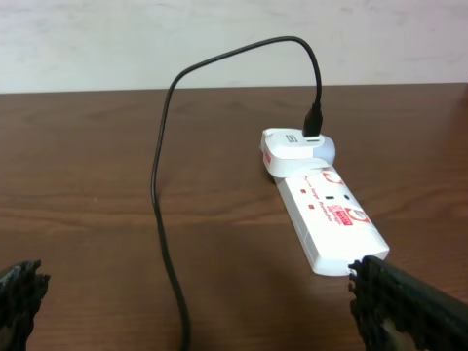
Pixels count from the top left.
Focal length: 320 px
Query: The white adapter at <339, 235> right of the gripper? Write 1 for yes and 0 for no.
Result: 1
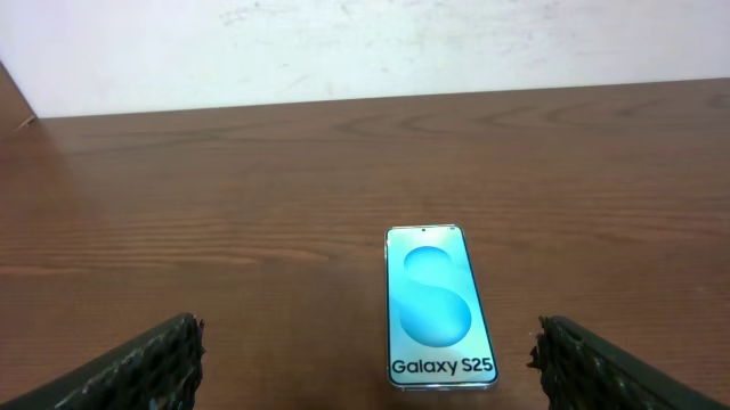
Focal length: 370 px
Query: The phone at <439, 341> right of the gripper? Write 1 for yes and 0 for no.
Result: 1
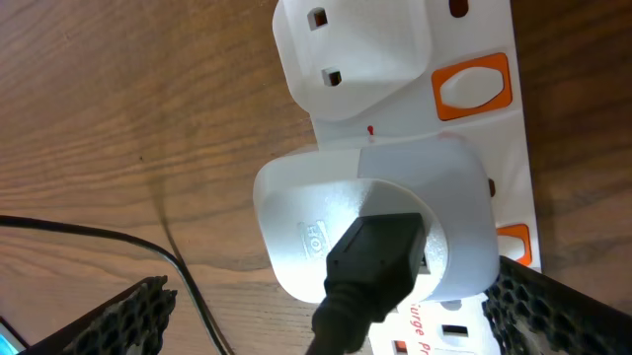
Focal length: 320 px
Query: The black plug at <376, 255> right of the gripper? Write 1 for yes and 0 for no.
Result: 1
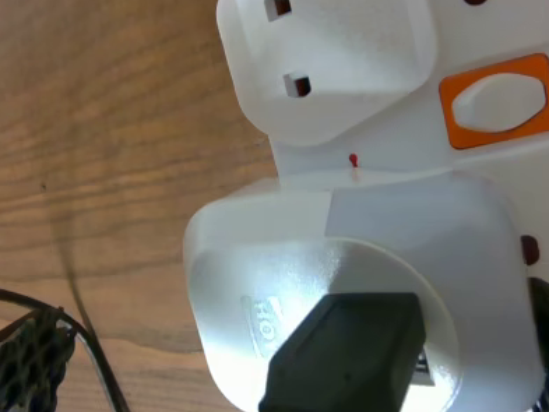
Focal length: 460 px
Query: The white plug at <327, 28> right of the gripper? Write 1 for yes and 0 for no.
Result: 1
